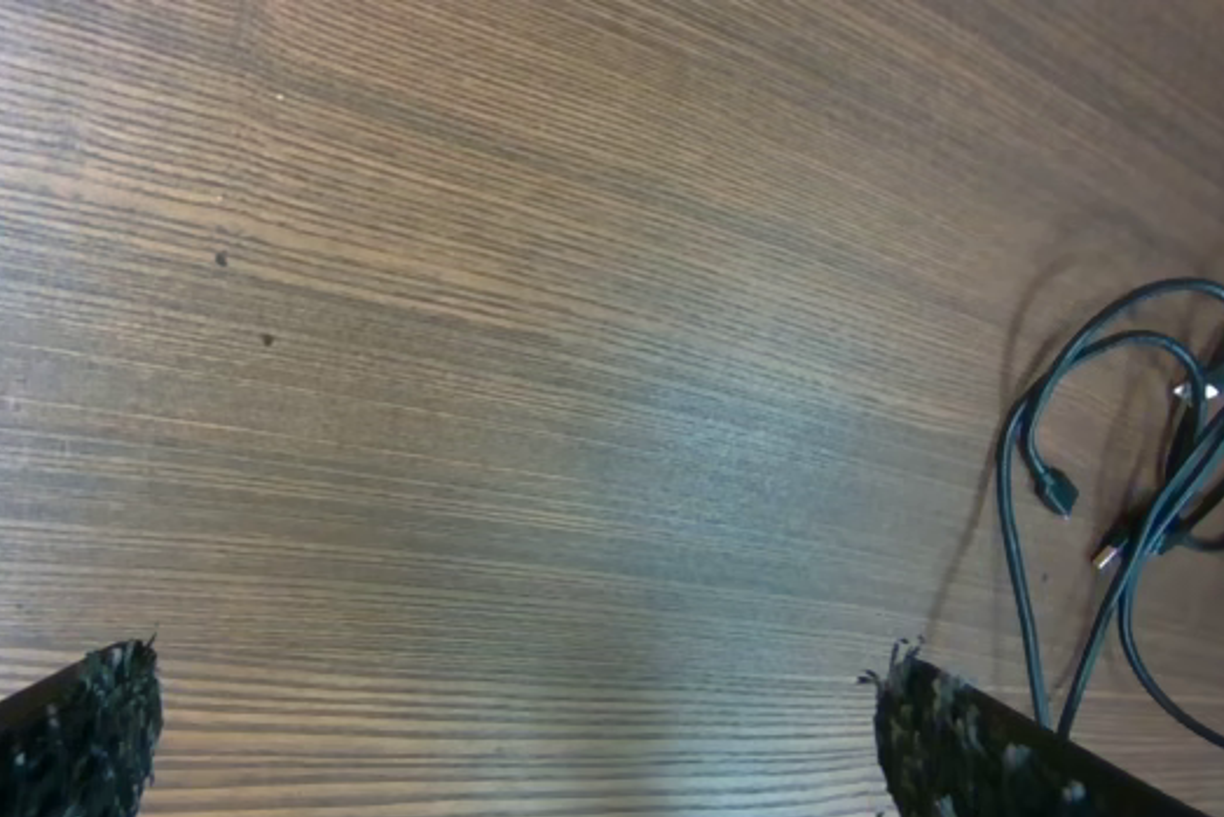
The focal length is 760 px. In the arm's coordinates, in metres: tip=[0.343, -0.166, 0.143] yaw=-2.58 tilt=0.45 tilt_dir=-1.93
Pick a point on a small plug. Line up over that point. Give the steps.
Small plug: at (1056, 490)
Spot straight below the gripper: (348, 442)
Gap right in the image ≈ 0.329 m
Gap up in the image ≈ -0.045 m
Image right, in the arm's axes = (cos(yaw), sin(yaw)) = (cos(-2.58), sin(-2.58)) = (-0.846, -0.533)
Image up, in the arm's axes = (-sin(yaw), cos(yaw)) = (0.533, -0.846)
Move = gap right * image right + gap up * image up = 0.329 * (-0.846, -0.533) + (-0.045) * (0.533, -0.846) = (-0.302, -0.137) m
Target = tip + move = (0.343, -0.166) + (-0.302, -0.137) = (0.041, -0.303) m
Distance to move = sqrt((-0.302)^2 + (-0.137)^2) = 0.332 m
Lined up before the move (within 0.02 m)? 0.332 >= 0.02, so no
